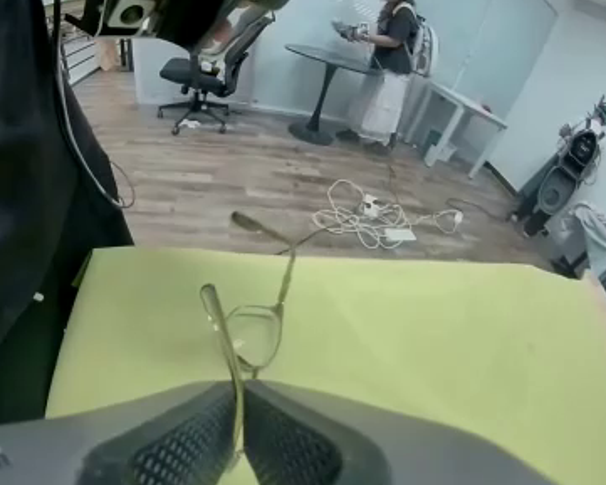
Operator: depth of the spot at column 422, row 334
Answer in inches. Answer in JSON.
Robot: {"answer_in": 11}
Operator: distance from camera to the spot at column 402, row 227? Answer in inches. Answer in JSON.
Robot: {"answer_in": 71}
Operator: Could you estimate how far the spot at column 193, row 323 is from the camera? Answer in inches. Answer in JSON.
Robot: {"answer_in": 8}
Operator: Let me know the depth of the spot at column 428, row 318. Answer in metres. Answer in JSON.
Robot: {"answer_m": 0.30}
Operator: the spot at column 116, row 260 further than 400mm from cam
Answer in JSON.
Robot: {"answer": false}
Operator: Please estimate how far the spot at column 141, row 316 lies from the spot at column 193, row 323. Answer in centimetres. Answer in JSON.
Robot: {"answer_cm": 5}
